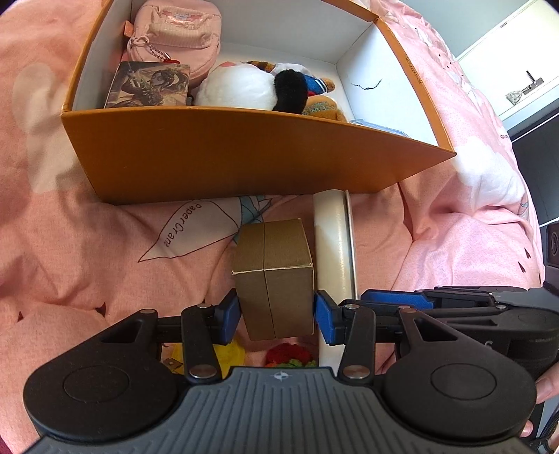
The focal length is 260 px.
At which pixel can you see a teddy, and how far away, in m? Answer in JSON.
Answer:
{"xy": [321, 104], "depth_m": 0.196}

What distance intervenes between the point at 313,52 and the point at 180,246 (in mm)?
313

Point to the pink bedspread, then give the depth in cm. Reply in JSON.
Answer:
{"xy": [104, 258], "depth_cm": 14.3}

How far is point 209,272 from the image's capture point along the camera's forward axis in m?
0.195

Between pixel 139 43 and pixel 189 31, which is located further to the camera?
pixel 189 31

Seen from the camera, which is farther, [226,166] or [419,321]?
[226,166]

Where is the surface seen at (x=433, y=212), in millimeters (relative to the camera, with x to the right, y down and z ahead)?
(201, -28, 302)

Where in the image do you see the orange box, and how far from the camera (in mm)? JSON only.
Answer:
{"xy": [223, 153], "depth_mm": 140}

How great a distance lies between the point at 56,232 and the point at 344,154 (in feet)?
0.646

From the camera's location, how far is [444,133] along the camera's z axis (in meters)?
0.209

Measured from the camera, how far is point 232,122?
0.373 feet

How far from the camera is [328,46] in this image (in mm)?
293

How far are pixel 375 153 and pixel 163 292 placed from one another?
18.5 centimetres

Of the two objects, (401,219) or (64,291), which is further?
(401,219)

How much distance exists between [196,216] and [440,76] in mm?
432

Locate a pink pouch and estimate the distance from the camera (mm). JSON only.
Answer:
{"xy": [174, 31], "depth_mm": 161}

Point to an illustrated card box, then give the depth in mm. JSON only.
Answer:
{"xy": [149, 85], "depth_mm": 142}

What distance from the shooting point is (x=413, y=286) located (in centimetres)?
24.7

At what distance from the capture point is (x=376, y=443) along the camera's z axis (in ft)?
0.119

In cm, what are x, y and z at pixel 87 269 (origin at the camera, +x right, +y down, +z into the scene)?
(-11.8, 2.2, 12.7)

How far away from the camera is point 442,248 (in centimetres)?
25.4

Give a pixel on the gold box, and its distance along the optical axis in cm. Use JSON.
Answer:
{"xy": [274, 279], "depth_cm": 13.5}

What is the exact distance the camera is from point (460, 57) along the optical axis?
5.343 ft
